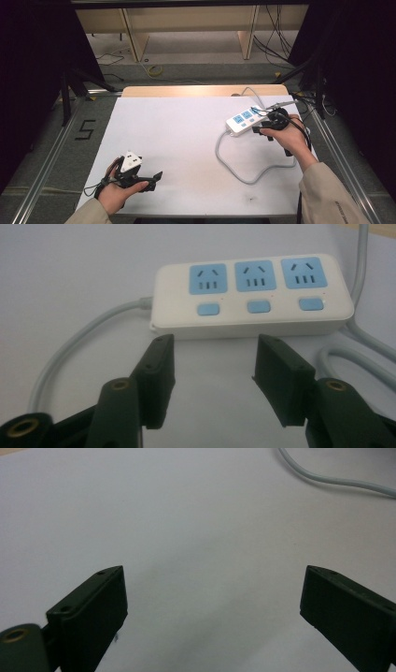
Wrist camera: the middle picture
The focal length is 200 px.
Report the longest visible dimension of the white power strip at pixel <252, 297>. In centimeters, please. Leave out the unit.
16.4
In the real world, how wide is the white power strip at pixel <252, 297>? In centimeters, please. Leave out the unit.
7.3
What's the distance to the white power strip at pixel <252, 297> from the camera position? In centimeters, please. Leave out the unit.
17.2
